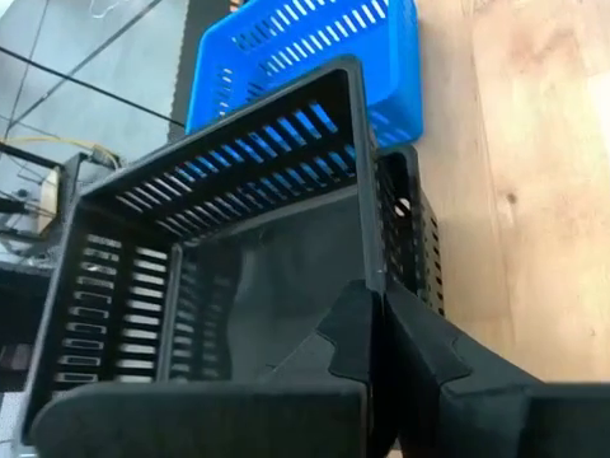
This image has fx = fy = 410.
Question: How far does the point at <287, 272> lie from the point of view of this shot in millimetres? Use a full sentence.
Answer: The depth of the point at <287, 272> is 180 millimetres.

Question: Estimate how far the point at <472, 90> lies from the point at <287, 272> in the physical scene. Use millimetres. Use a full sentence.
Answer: In the real scene, the point at <287, 272> and the point at <472, 90> are separated by 134 millimetres, point to point.

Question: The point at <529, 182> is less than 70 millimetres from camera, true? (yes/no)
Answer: No

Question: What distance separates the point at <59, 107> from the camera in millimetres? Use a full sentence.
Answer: From where the picture was taken, the point at <59, 107> is about 3429 millimetres away.

